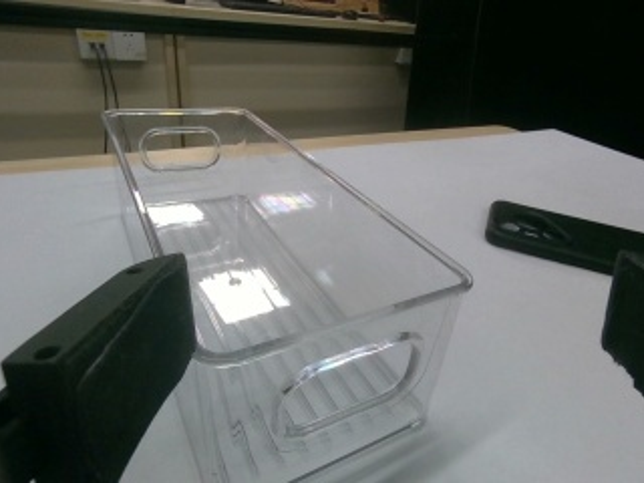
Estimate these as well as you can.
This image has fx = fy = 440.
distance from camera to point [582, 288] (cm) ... 28.9
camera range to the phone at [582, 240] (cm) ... 33.0
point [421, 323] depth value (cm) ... 14.7
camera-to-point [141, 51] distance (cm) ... 135.5
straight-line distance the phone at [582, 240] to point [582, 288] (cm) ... 5.9
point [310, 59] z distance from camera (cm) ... 169.6
